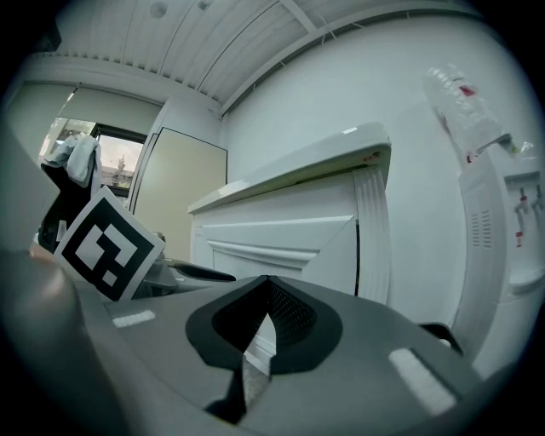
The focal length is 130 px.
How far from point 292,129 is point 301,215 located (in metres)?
0.92

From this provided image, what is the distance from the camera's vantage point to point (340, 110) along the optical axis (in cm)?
63.7

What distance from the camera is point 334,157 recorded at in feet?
0.60

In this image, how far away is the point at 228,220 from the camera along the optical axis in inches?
17.96

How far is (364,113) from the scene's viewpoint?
537 millimetres

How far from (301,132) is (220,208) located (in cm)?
78.6

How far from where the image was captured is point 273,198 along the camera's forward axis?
1.058 feet

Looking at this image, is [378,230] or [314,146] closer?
[378,230]

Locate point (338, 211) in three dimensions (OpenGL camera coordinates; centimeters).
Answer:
(12.0, 0.7, -21.8)

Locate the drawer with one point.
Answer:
[281, 243]

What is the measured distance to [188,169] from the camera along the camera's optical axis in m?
1.19

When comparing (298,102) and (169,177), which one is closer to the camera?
(298,102)

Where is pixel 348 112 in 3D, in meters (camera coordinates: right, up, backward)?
(0.470, 0.636, -0.600)

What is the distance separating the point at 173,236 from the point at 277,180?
1.13 m

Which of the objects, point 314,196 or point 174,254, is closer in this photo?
point 314,196

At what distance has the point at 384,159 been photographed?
0.16 m

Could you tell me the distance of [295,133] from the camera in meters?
0.87

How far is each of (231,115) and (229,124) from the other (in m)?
0.23
